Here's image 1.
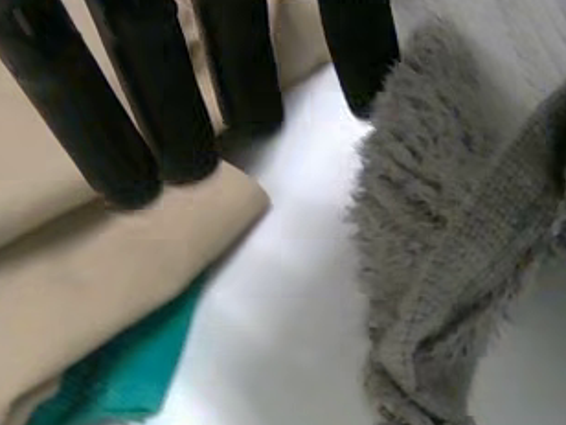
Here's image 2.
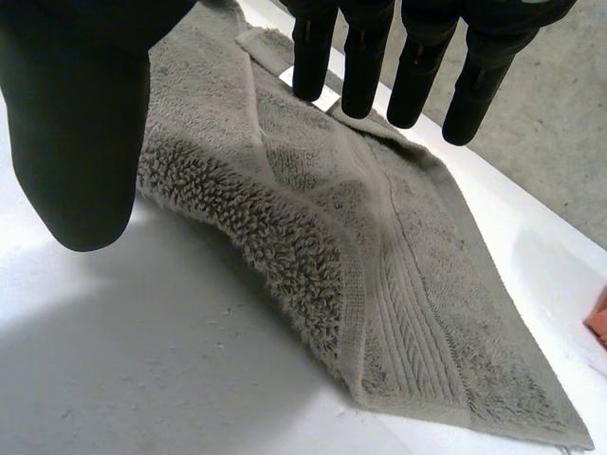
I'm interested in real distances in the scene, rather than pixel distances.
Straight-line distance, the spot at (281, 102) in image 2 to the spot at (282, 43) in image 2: 10 centimetres.
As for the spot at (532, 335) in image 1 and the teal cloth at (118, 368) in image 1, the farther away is the teal cloth at (118, 368) in image 1.
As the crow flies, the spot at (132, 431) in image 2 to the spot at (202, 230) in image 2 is 7 centimetres.
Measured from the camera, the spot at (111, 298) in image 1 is 21 centimetres away.
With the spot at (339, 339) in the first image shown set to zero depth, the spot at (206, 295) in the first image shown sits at 4 centimetres.
